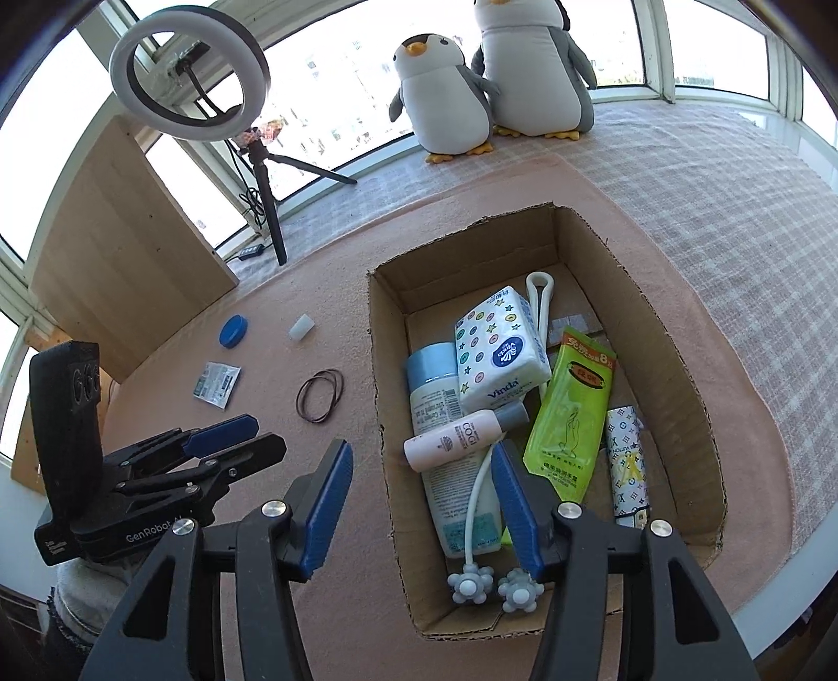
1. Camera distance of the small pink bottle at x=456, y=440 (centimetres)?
approximately 17.2 cm
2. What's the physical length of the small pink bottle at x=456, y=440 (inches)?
approximately 2.8 in
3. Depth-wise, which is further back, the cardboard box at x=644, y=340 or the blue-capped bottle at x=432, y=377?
the blue-capped bottle
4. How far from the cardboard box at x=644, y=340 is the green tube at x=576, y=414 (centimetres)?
approximately 6.5 cm
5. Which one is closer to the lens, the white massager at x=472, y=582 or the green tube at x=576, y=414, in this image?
the white massager
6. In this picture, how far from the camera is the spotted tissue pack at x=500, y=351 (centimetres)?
approximately 18.2 cm
